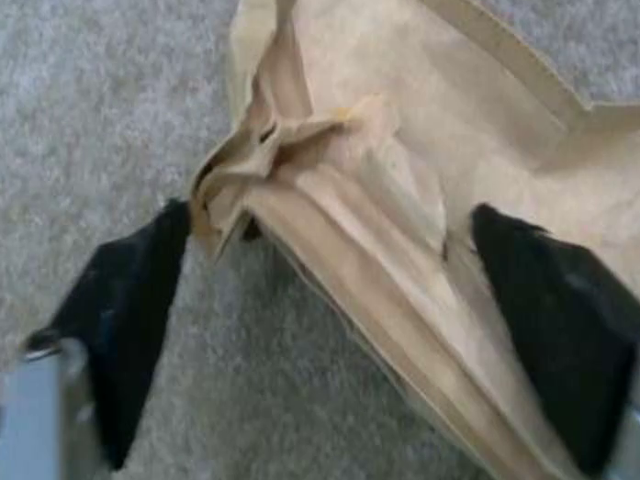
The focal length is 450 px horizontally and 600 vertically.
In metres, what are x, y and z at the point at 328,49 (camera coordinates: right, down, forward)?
(0.003, -0.048, 0.148)

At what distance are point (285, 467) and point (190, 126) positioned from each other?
0.363ft

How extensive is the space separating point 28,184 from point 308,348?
0.14 m

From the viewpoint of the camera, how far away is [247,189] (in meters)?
0.13

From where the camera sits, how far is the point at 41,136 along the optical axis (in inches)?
7.68

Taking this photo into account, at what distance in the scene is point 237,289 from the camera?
0.498ft

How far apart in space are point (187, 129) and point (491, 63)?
4.62 inches

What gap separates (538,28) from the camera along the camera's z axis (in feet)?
0.58

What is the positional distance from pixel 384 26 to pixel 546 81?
2.16 inches

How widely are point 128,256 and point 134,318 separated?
0.52 inches

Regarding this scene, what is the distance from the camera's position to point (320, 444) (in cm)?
12.9

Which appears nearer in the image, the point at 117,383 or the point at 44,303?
the point at 117,383

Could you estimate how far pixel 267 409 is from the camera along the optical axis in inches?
5.31

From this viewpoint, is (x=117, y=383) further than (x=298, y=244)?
No

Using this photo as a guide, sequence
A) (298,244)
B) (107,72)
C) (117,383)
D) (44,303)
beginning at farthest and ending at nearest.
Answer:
(107,72) → (44,303) → (298,244) → (117,383)

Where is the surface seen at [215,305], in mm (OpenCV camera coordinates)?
(-36, 17, 150)

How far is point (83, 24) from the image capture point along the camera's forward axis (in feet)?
0.73

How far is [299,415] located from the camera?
13.3cm

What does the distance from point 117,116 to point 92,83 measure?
25mm

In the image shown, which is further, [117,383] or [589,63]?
[589,63]

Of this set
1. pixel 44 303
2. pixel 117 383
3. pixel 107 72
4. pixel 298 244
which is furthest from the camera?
pixel 107 72

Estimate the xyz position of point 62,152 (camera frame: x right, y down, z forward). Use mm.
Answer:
(-113, -29, 189)

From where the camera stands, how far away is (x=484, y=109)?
5.96 inches
